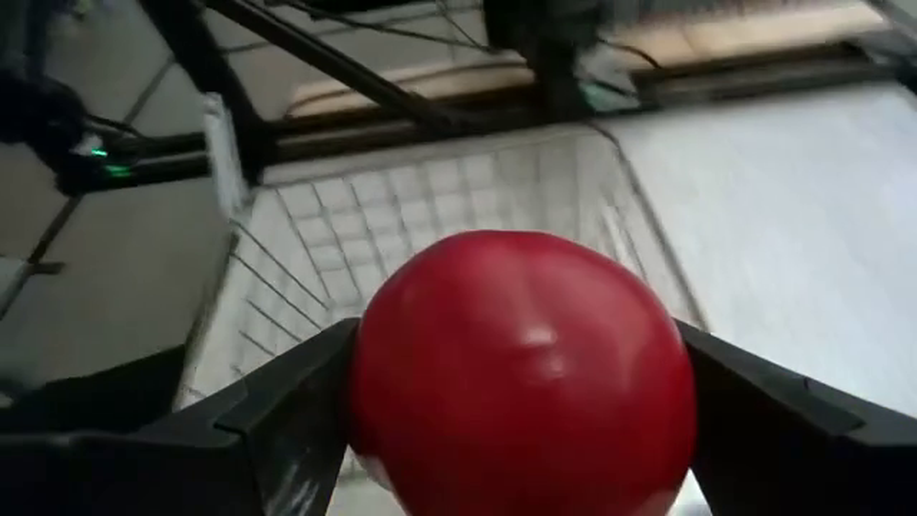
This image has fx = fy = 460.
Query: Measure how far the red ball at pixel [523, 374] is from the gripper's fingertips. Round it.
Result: 3 centimetres
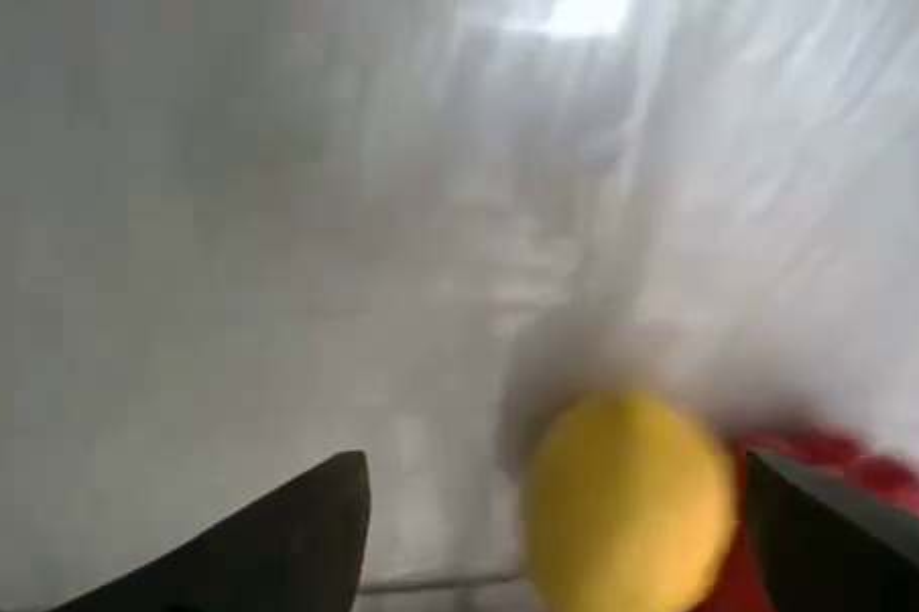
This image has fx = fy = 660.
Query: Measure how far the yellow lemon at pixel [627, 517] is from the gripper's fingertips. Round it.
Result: 5 centimetres
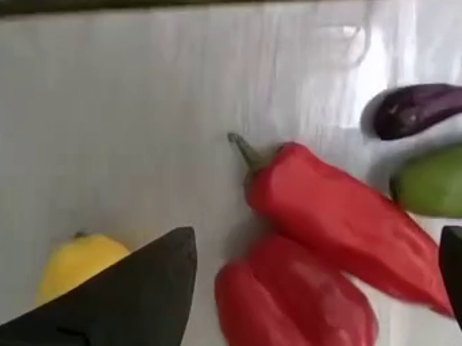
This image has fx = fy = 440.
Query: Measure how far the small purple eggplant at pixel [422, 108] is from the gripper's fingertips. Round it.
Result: 12 centimetres
